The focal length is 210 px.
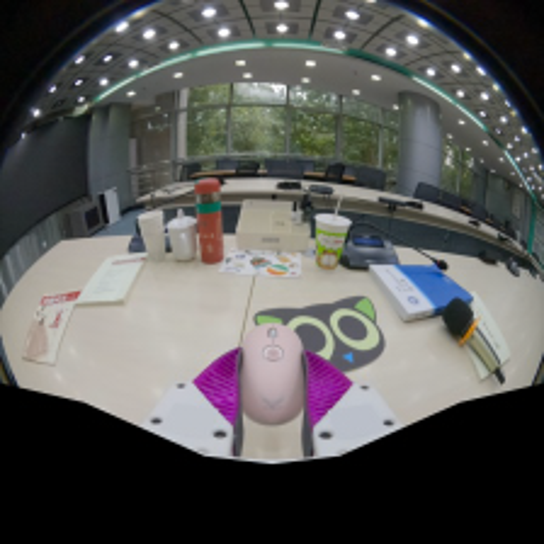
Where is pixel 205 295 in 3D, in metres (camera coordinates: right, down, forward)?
(-0.146, 0.051, 0.444)

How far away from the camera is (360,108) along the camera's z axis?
3730mm

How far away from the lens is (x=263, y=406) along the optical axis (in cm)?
10.7

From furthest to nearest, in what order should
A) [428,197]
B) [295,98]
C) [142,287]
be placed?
[295,98] → [428,197] → [142,287]

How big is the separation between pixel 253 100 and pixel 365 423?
5.565 metres

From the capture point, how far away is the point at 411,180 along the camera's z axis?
3029mm

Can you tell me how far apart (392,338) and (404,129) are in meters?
4.517

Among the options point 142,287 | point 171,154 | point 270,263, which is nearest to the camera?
point 142,287

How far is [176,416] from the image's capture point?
6.7 cm

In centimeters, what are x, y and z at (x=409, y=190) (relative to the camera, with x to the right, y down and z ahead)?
(256.0, -151.0, 315.3)

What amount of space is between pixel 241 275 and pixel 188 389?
17.09 inches

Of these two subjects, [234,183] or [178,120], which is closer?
[234,183]

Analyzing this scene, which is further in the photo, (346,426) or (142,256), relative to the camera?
(142,256)

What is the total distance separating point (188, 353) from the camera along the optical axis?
0.308m

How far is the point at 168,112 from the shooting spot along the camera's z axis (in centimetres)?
362.6

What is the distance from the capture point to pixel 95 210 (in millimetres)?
2973

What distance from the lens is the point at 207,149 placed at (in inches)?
174.73

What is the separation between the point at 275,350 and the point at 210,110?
222.27 inches

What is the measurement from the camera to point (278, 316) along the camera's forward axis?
392 mm

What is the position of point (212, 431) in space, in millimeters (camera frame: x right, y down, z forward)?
(-24, 63, 63)

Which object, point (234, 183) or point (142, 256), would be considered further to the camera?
point (234, 183)

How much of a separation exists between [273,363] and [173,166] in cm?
564.4

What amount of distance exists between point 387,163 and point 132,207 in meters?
6.722
